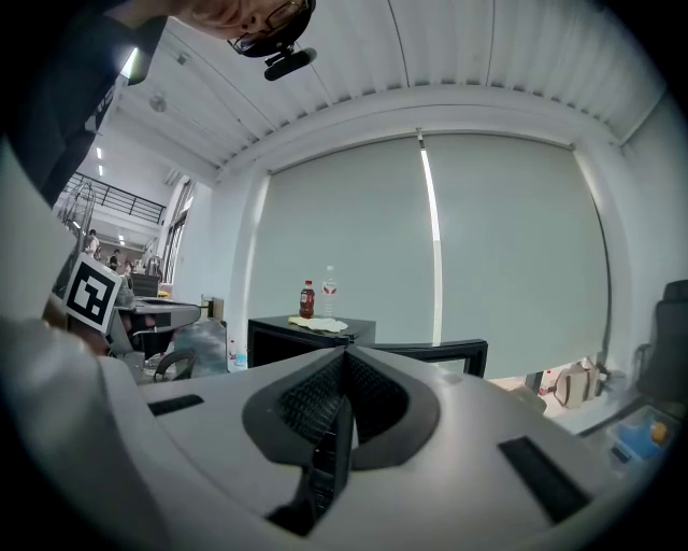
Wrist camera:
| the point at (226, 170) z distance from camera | 2.1 metres. |
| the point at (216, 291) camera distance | 1.6 metres. |
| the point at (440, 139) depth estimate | 1.1 metres. |
